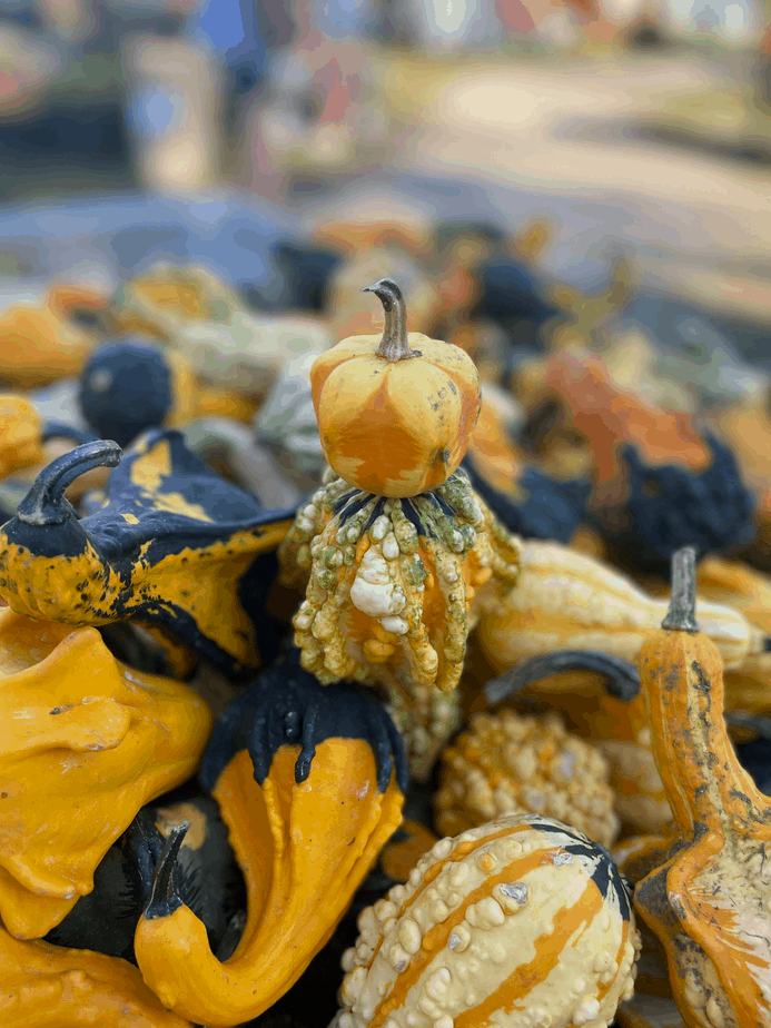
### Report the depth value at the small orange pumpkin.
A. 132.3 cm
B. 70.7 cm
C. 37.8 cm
C. 37.8 cm

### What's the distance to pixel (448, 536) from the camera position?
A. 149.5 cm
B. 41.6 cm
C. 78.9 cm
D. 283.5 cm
B. 41.6 cm

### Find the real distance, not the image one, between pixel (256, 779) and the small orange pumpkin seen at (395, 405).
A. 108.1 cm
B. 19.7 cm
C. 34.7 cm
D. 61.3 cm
B. 19.7 cm

